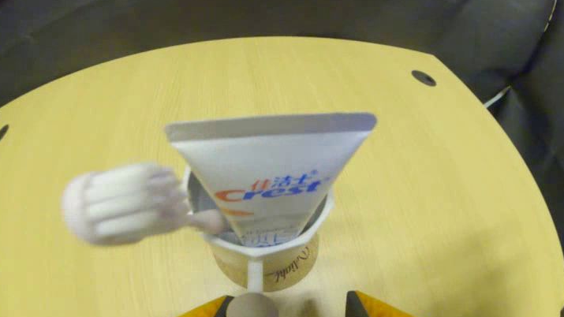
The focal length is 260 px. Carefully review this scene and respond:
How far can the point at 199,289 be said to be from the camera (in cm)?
18.5

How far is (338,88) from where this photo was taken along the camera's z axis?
0.382m

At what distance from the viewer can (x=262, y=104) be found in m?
0.341

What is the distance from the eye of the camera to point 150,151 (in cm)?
27.7

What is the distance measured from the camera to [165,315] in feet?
0.535

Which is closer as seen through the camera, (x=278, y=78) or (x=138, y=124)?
(x=138, y=124)

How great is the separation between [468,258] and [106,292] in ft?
1.329

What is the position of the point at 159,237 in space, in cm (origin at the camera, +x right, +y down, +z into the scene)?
(-12.0, 8.2, 21.3)

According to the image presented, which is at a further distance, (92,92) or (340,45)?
(340,45)

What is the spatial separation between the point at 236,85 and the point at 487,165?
42.9 cm

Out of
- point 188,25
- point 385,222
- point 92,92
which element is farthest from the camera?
point 188,25

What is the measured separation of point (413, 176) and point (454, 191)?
7.0cm

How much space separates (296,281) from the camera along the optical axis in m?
0.199

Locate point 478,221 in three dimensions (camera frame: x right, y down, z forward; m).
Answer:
(0.265, 0.083, 0.255)

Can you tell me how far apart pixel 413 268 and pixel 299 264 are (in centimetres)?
12.5

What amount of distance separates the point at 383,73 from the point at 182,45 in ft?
1.312

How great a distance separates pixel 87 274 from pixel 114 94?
312 millimetres

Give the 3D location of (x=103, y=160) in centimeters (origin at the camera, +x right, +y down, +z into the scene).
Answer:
(-22.3, -0.8, 26.1)

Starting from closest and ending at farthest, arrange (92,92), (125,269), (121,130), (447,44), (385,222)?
(125,269) → (385,222) → (121,130) → (92,92) → (447,44)

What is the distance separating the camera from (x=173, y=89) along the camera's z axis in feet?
1.153

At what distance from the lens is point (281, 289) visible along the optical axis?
0.193 m

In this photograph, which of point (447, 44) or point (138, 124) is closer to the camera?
point (138, 124)

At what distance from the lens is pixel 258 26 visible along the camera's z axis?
445mm
